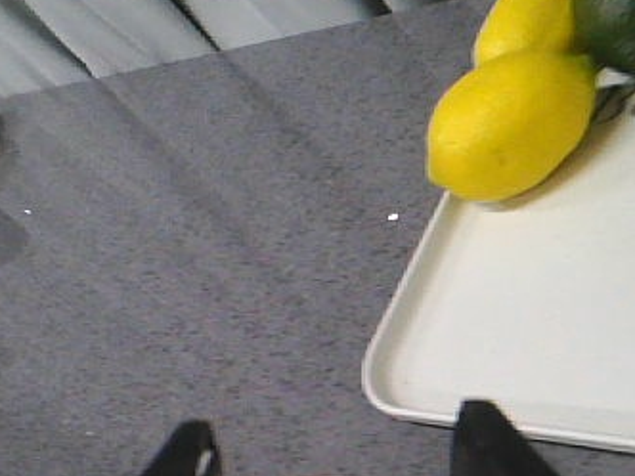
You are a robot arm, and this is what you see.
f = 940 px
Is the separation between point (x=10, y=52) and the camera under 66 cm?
no
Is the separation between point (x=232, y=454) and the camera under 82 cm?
yes
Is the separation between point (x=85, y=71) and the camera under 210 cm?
yes
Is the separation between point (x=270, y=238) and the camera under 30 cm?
no
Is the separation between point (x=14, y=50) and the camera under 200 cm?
yes
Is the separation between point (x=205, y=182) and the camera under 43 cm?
no
